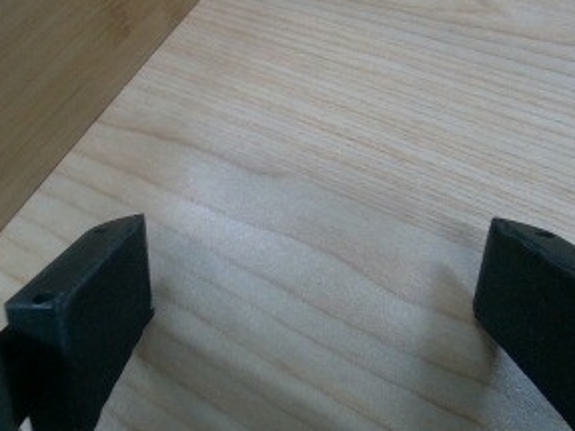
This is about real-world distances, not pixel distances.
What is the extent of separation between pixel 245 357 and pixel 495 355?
0.056 m

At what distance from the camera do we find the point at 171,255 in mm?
107

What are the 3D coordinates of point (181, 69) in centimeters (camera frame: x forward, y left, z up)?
(13.6, 3.3, 4.6)

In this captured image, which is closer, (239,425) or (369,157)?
(239,425)

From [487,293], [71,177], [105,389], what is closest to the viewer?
[105,389]

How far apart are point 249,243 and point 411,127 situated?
0.059 meters

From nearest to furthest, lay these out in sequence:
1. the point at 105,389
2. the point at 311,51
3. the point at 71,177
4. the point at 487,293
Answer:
the point at 105,389
the point at 487,293
the point at 71,177
the point at 311,51

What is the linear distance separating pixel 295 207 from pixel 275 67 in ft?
0.164

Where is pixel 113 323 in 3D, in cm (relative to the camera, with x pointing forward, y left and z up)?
(7.3, 3.0, -1.9)

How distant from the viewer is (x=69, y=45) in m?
0.107

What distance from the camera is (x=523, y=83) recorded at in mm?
137

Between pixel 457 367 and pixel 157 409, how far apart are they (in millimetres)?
66

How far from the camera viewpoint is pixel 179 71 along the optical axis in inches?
5.33

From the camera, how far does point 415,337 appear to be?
0.100 m

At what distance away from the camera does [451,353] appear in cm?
9.9

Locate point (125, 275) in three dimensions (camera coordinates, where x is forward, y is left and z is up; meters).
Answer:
(0.077, 0.029, -0.011)

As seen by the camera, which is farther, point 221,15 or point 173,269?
point 221,15

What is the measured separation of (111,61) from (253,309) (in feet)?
0.267

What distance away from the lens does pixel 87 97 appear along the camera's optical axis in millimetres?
119

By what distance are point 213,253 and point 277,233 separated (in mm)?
17

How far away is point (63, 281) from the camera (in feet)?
0.207

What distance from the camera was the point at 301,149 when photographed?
0.123 m

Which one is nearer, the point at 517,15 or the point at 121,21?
the point at 121,21
